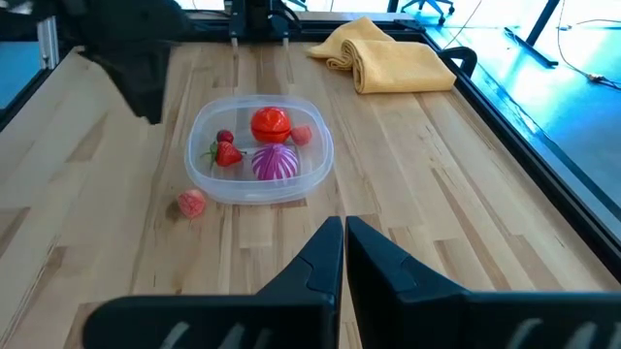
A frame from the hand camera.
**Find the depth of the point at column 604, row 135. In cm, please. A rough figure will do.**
about 216 cm

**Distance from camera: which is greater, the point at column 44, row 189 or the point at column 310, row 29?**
the point at column 310, row 29

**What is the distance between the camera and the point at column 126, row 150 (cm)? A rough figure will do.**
about 42 cm

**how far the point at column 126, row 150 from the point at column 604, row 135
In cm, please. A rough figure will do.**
about 285 cm

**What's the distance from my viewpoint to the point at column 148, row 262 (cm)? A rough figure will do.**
about 31 cm

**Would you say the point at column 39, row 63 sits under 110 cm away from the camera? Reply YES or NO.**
YES

